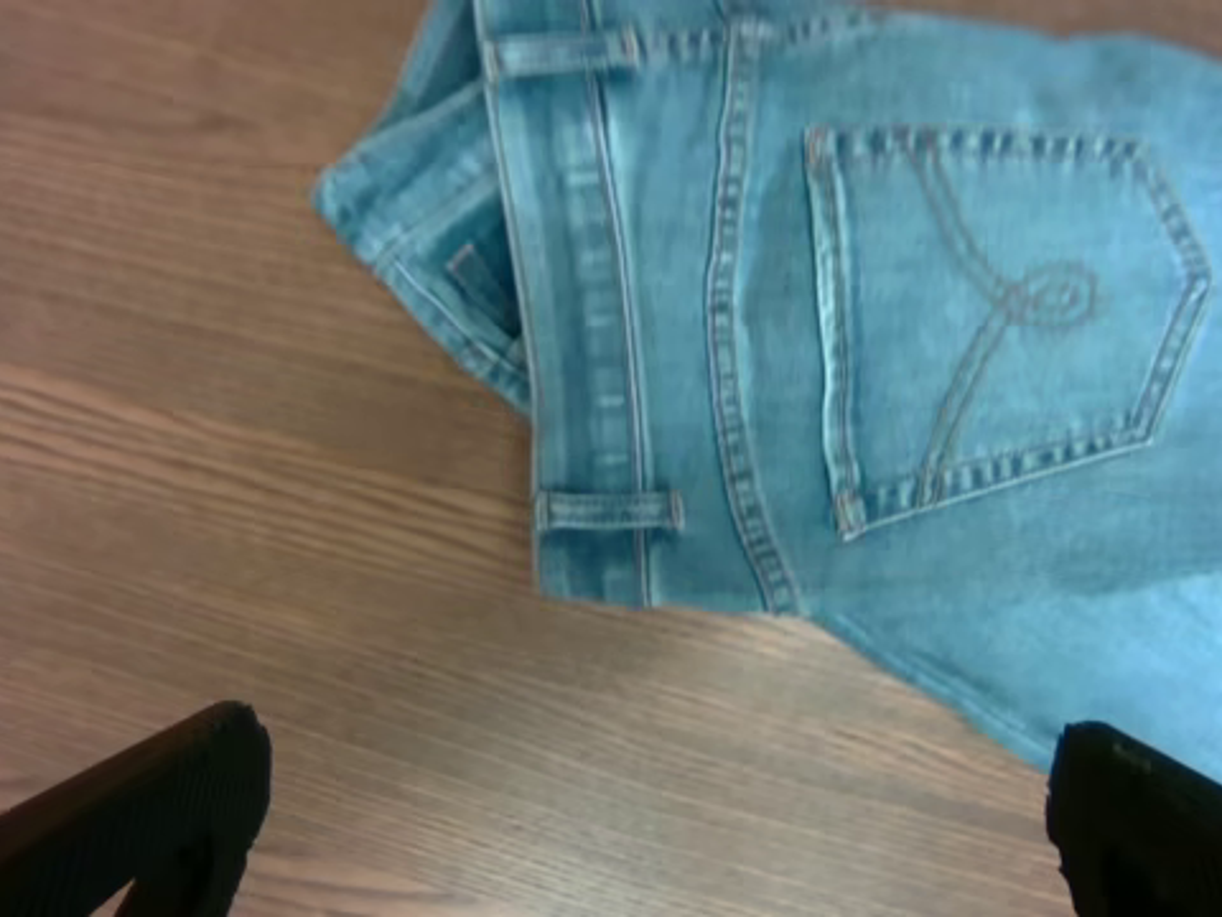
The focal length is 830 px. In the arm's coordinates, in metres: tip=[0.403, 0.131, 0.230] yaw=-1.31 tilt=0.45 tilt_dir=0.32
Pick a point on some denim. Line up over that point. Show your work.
Denim: at (963, 309)
Where the gripper would land: (676, 543)
Offset right in the picture ≈ 0.111 m
Offset up in the picture ≈ 0.093 m
Picture right, in the arm's axes = (cos(yaw), sin(yaw)) = (cos(-1.31), sin(-1.31)) = (0.258, -0.966)
Picture up, in the arm's axes = (-sin(yaw), cos(yaw)) = (0.966, 0.258)
Move = offset right * picture right + offset up * picture up = 0.111 * (0.258, -0.966) + 0.093 * (0.966, 0.258) = (0.118, -0.083) m
Target = tip + move = (0.403, 0.131) + (0.118, -0.083) = (0.521, 0.048) m
Distance to move = sqrt(0.118^2 + (-0.083)^2) = 0.144 m
Lined up to begin with (within 0.02 m)? 0.144 >= 0.02, so no
